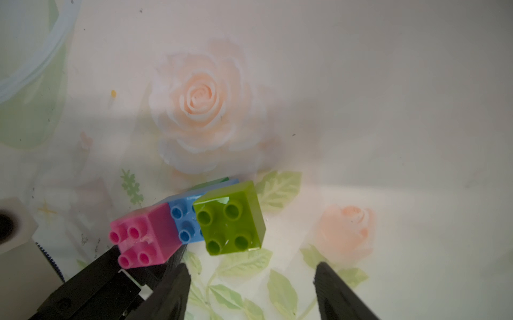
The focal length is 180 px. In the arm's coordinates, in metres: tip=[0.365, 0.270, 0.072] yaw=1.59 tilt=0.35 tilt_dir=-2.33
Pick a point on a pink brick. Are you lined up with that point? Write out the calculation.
Pink brick: at (144, 238)
Spot straight below the gripper: (271, 213)
Error right in the picture ≈ -0.069 m
Error up in the picture ≈ 0.005 m, ignoring height (the point only appears below the landing spot because of the viewpoint)
Picture right, in the arm's axes = (cos(yaw), sin(yaw)) = (cos(1.59), sin(1.59)) = (-0.019, 1.000)
Picture up, in the arm's axes = (-sin(yaw), cos(yaw)) = (-1.000, -0.019)
Move = error right * picture right + error up * picture up = -0.069 * (-0.019, 1.000) + 0.005 * (-1.000, -0.019) = (-0.004, -0.069) m
New position = tip + move = (0.365, 0.270) + (-0.004, -0.069) = (0.361, 0.201) m
Distance to move = sqrt((-0.004)^2 + (-0.069)^2) = 0.069 m
Lined up (within 0.02 m)? 0.069 >= 0.02, so no
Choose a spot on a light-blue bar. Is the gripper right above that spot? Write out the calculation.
Light-blue bar: at (183, 219)
Spot straight below the gripper: (271, 213)
Error right in the picture ≈ -0.053 m
Error up in the picture ≈ 0.011 m, ignoring height (the point only appears below the landing spot because of the viewpoint)
Picture right, in the arm's axes = (cos(yaw), sin(yaw)) = (cos(1.59), sin(1.59)) = (-0.019, 1.000)
Picture up, in the arm's axes = (-sin(yaw), cos(yaw)) = (-1.000, -0.019)
Move = error right * picture right + error up * picture up = -0.053 * (-0.019, 1.000) + 0.011 * (-1.000, -0.019) = (-0.010, -0.053) m
New position = tip + move = (0.365, 0.270) + (-0.010, -0.053) = (0.355, 0.217) m
Distance to move = sqrt((-0.010)^2 + (-0.053)^2) = 0.054 m
Lined up (within 0.02 m)? 0.054 >= 0.02, so no
